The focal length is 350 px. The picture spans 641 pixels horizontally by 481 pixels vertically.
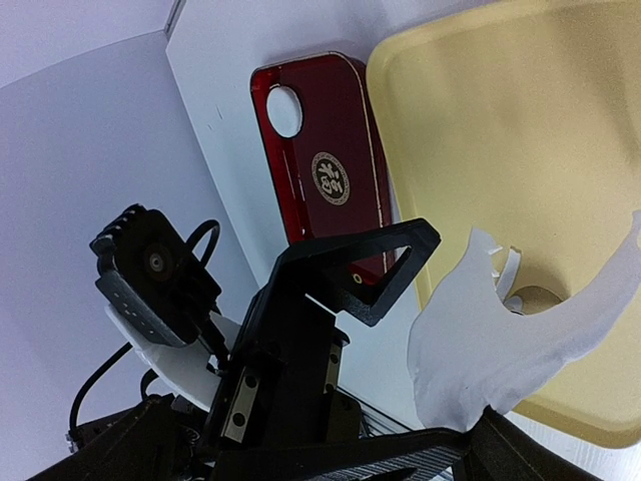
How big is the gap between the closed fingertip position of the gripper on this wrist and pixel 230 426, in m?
0.057

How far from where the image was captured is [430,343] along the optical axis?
0.331 ft

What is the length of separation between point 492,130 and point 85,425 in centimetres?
29.7

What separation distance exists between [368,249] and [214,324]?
81 mm

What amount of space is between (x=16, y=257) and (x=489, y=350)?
703 mm

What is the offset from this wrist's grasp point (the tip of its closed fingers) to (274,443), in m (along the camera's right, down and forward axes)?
(-0.019, 0.037, 0.040)

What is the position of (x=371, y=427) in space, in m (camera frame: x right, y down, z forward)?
(0.101, 0.325, 0.540)

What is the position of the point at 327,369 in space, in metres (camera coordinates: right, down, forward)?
(0.007, 0.068, 0.175)

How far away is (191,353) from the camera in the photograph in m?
0.145

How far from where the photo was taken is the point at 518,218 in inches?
7.65

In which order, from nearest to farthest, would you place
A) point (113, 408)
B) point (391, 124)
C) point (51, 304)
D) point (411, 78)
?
point (411, 78)
point (391, 124)
point (51, 304)
point (113, 408)

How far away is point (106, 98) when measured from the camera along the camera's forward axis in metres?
0.545

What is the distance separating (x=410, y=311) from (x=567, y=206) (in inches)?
7.83

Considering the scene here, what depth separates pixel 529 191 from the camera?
180 millimetres

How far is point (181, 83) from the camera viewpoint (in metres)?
0.568

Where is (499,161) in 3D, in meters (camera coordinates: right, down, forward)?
(0.115, -0.049, 0.189)

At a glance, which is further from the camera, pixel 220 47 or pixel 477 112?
pixel 220 47

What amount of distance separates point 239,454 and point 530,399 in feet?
0.870

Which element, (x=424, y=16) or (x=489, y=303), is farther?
(x=424, y=16)

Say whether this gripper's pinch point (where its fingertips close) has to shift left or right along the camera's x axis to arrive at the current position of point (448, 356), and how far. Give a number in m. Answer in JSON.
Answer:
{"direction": "right", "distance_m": 0.037}

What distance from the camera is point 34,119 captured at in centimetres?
46.9

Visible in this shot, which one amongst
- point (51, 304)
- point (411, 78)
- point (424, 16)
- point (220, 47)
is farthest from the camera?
point (51, 304)

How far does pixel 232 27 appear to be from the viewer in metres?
0.352

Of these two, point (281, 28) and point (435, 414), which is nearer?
point (435, 414)

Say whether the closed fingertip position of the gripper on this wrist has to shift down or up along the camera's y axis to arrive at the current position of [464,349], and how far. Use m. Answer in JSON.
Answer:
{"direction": "up", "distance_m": 0.020}

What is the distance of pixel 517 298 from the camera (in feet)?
0.708

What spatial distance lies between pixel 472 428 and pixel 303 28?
0.309m
